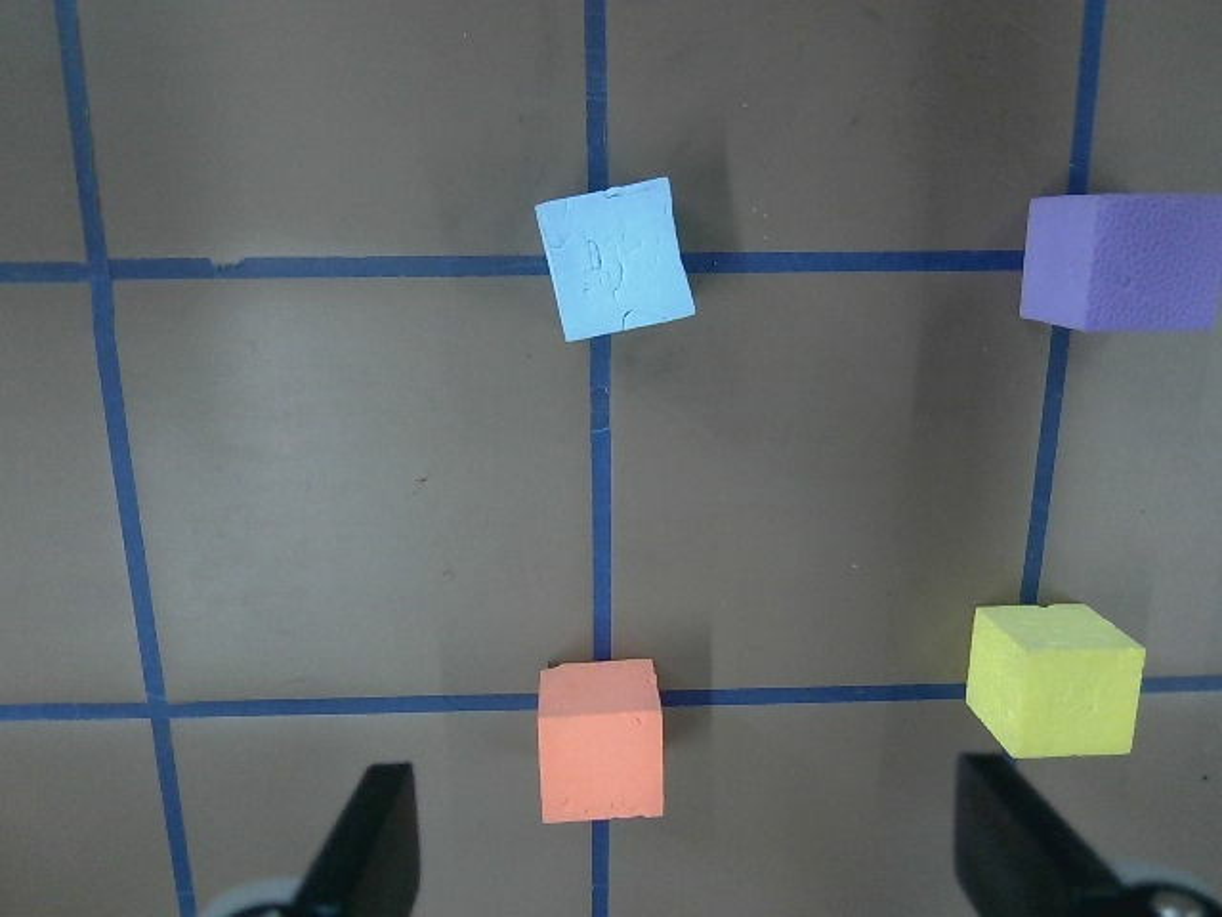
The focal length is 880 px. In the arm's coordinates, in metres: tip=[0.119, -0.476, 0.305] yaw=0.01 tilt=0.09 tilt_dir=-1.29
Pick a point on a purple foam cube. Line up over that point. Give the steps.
Purple foam cube: at (1117, 258)
Going straight down, the gripper lands at: (624, 462)
Gap right in the image ≈ 0.218 m
Gap up in the image ≈ 0.099 m
Image right, in the arm's axes = (cos(yaw), sin(yaw)) = (cos(0.01), sin(0.01)) = (1.000, 0.010)
Image up, in the arm's axes = (-sin(yaw), cos(yaw)) = (-0.010, 1.000)
Move = gap right × image right + gap up × image up = 0.218 × (1.000, 0.010) + 0.099 × (-0.010, 1.000) = (0.217, 0.101) m
New position = tip + move = (0.119, -0.476) + (0.217, 0.101) = (0.336, -0.375) m
Length of the move = √(0.217² + 0.101²) = 0.239 m
Lined up already (within 0.02 m)? 0.239 ≥ 0.02, so no
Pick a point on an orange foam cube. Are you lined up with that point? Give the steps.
Orange foam cube: at (602, 740)
Going straight down, the gripper lands at: (624, 462)
Gap right in the image ≈ -0.014 m
Gap up in the image ≈ -0.129 m
Image right, in the arm's axes = (cos(yaw), sin(yaw)) = (cos(0.01), sin(0.01)) = (1.000, 0.010)
Image up, in the arm's axes = (-sin(yaw), cos(yaw)) = (-0.010, 1.000)
Move = gap right × image right + gap up × image up = -0.014 × (1.000, 0.010) + (-0.129) × (-0.010, 1.000) = (-0.013, -0.129) m
New position = tip + move = (0.119, -0.476) + (-0.013, -0.129) = (0.106, -0.605) m
Length of the move = √((-0.013)² + (-0.129)²) = 0.130 m
Lined up (within 0.02 m)? 0.130 ≥ 0.02, so no
